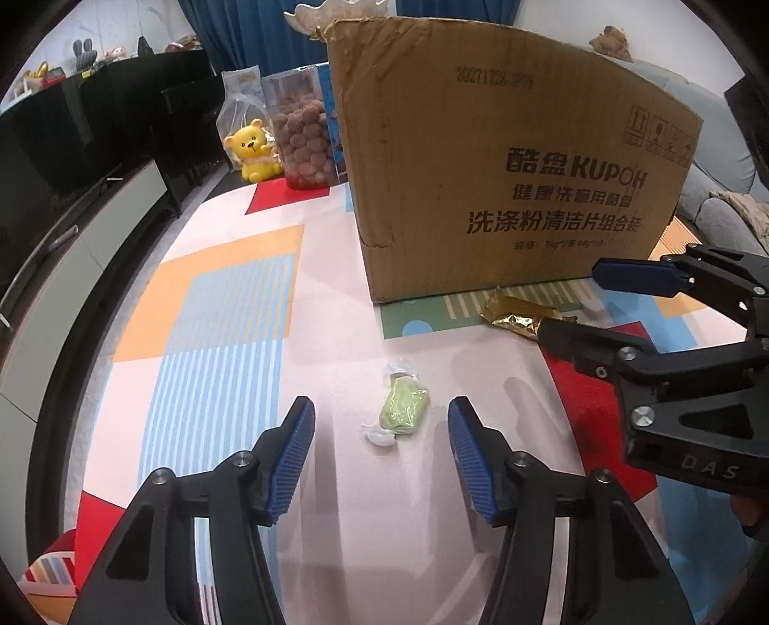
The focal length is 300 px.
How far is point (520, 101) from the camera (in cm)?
8.2
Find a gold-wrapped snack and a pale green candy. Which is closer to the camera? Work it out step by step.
Gold-wrapped snack: pixel (516, 315), depth ~ 15.5 cm
Pale green candy: pixel (404, 408), depth ~ 12.8 cm
Comparison: 12.8 < 15.5
Closer: pale green candy
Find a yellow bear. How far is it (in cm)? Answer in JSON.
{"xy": [249, 146], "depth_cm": 29.7}
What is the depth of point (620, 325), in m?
0.152
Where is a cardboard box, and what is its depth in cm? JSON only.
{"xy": [505, 155], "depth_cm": 10.4}
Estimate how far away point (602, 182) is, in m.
0.112
